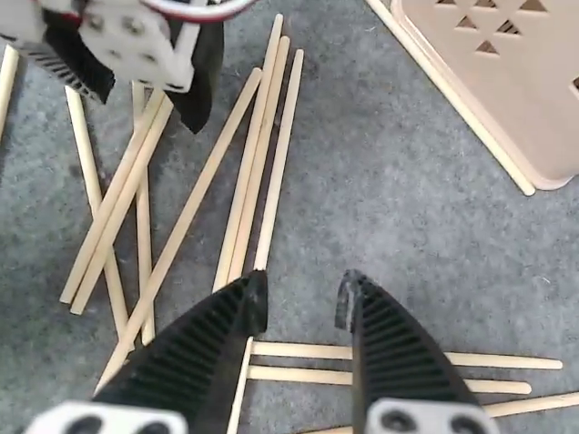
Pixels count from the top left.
Input: how far away is point <310, 122> from the camera in this shot
Use a full sentence.
Output: Seen from the camera, point <310, 122> lies at a depth of 213 mm.
Input: distance between point <229, 258> and point <430, 400>? Use a full sentence.
Output: The Euclidean distance from point <229, 258> to point <430, 400> measures 122 mm.
Input: Estimate the camera's range to point <430, 400>. Use a full sentence.
Output: The distance between the lens and point <430, 400> is 83 mm.
Input: What distance separates point <49, 393> from point <323, 329>? Use a full sentence.
Output: From point <49, 393> to point <323, 329> it is 121 mm.
Input: From this vantage point, how far off is point <407, 104>? Use a full sentence.
Output: The scene depth at point <407, 104> is 223 mm.
Input: Looking at this photo, what's the depth of point <49, 393>? Use a full sentence.
Output: Judging by eye, point <49, 393> is 176 mm from the camera.
Input: What's the spatial distance between point <310, 122> and point <563, 33>? Use a full sentence.
Output: The 3D distance between point <310, 122> and point <563, 33> comes to 114 mm.
Input: Camera-to-point <563, 33> range? Use a full sentence.
Output: The range from the camera to point <563, 33> is 161 mm.
